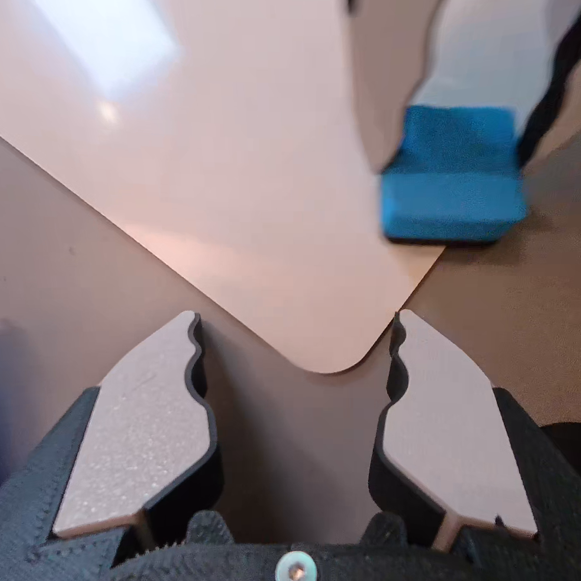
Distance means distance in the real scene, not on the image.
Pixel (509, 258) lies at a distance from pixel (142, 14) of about 21 cm.
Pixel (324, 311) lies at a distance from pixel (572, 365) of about 10 cm.
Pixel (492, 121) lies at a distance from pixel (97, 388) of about 16 cm.
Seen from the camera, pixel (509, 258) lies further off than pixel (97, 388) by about 6 cm.
